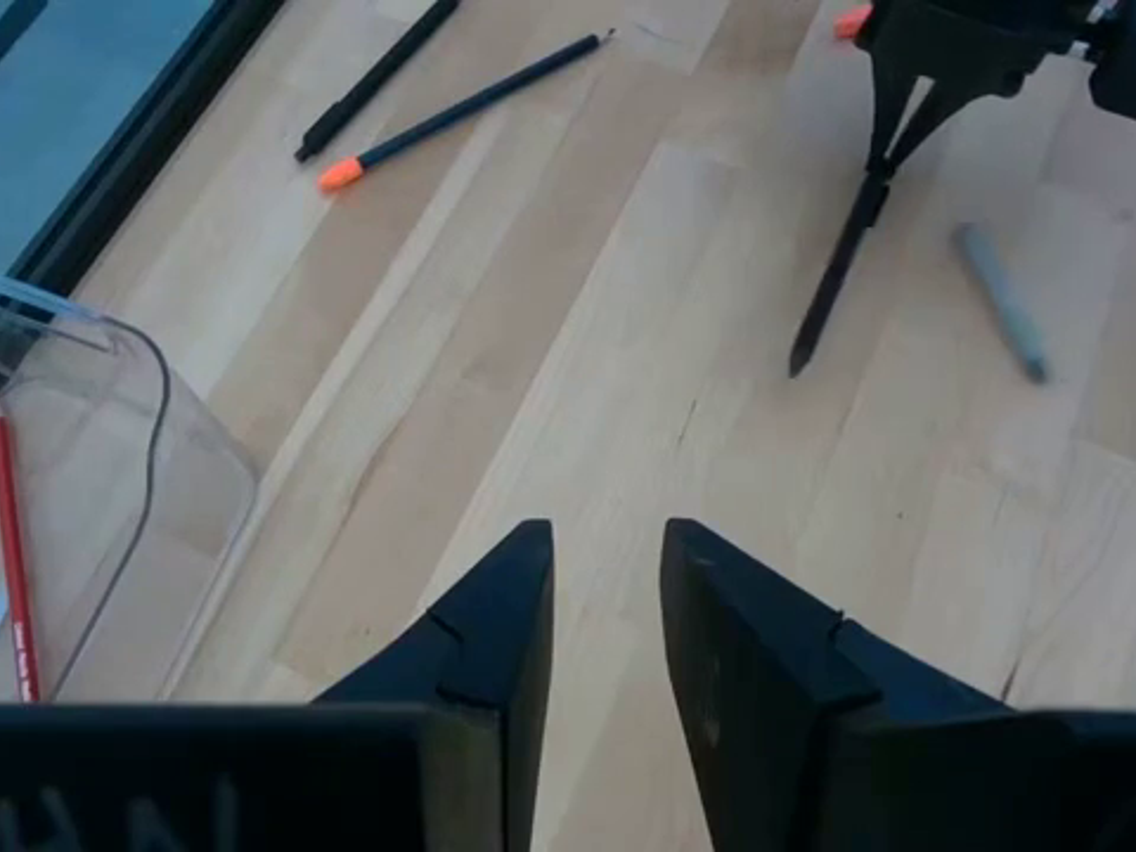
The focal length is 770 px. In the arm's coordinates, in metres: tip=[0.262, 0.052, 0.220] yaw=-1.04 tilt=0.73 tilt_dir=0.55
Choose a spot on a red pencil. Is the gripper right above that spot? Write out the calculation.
Red pencil: at (13, 543)
Going straight down, the gripper lands at: (573, 682)
Offset right in the image ≈ -0.257 m
Offset up in the image ≈ 0.060 m
Image right, in the arm's axes = (cos(yaw), sin(yaw)) = (cos(-1.04), sin(-1.04)) = (0.506, -0.862)
Image up, in the arm's axes = (-sin(yaw), cos(yaw)) = (0.862, 0.506)
Move = offset right × image right + offset up × image up = -0.257 × (0.506, -0.862) + 0.060 × (0.862, 0.506) = (-0.078, 0.252) m
New position = tip + move = (0.262, 0.052) + (-0.078, 0.252) = (0.184, 0.304) m
Length of the move = √((-0.078)² + 0.252²) = 0.264 m
Lined up (within 0.02 m)? 0.264 ≥ 0.02, so no
